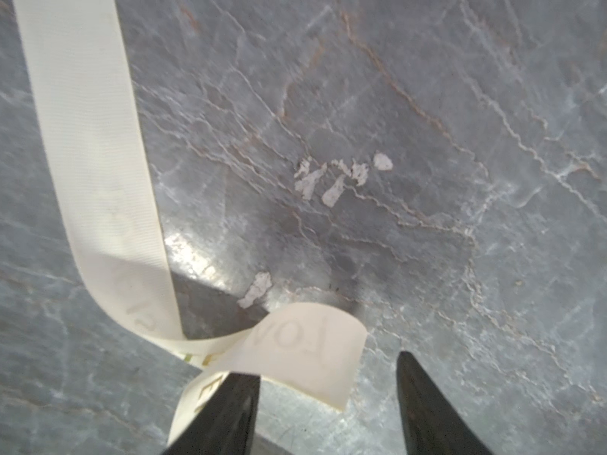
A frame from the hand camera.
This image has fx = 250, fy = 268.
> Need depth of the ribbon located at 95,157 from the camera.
9cm
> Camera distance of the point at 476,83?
9cm
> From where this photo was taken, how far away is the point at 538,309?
12cm
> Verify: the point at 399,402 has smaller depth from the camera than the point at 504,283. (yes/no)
yes
